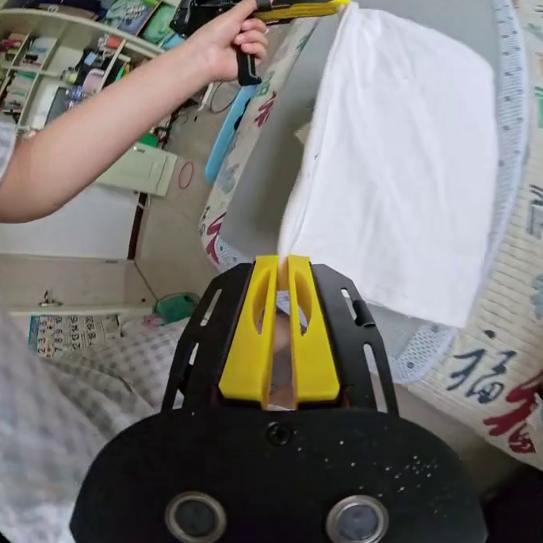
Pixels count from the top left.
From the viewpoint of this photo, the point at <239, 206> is 51 centimeters away.
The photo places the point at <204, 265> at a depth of 165 centimeters.
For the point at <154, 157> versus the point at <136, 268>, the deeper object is the point at <136, 268>.
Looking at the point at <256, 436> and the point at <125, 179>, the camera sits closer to the point at <256, 436>.
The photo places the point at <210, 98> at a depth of 170 centimeters.
